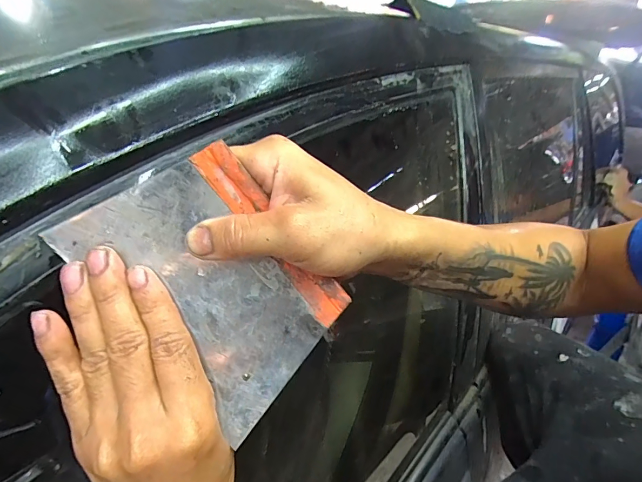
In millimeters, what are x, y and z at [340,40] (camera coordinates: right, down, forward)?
(18, -184, 343)

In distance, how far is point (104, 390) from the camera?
18.1 cm

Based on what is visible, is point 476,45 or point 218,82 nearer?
point 218,82

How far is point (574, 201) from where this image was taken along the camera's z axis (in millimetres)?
1428

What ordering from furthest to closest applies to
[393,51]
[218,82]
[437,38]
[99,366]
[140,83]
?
[437,38] → [393,51] → [218,82] → [140,83] → [99,366]

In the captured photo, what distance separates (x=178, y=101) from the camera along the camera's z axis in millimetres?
234

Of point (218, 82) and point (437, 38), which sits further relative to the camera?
point (437, 38)

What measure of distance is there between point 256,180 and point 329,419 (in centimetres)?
58.7

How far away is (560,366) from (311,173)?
0.532m

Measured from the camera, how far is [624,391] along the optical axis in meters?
0.489

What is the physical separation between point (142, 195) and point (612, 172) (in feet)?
5.544

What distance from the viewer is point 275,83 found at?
28.8 cm

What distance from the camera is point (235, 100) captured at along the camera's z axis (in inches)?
10.24

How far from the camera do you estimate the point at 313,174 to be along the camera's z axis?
19.7 centimetres

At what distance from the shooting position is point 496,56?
0.613 metres

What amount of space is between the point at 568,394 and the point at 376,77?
1.576 feet

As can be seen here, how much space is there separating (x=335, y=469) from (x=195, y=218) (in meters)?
0.592

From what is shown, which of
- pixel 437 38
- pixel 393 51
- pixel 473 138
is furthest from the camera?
pixel 473 138

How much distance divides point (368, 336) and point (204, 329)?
54.2 centimetres

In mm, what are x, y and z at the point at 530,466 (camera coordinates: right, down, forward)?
(241, 259, 430)

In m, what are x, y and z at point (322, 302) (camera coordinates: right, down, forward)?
(0.001, 0.035, 0.215)

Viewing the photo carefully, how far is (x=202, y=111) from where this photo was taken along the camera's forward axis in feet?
0.800

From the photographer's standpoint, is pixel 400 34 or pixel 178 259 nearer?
pixel 178 259
